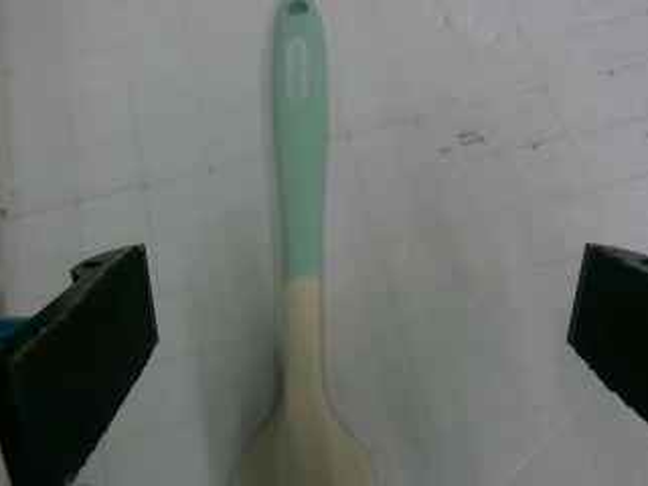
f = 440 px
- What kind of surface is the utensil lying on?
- It is lying on a white surface with faint grid lines.
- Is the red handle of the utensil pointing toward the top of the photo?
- The handle is light green, not red.
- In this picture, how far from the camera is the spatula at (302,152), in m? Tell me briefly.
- Maybe 0.150 meters.
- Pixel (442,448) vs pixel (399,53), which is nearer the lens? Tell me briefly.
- Pixel (442,448).
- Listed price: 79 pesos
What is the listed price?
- The listed price is 79 pesos.
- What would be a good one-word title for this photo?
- Spatula
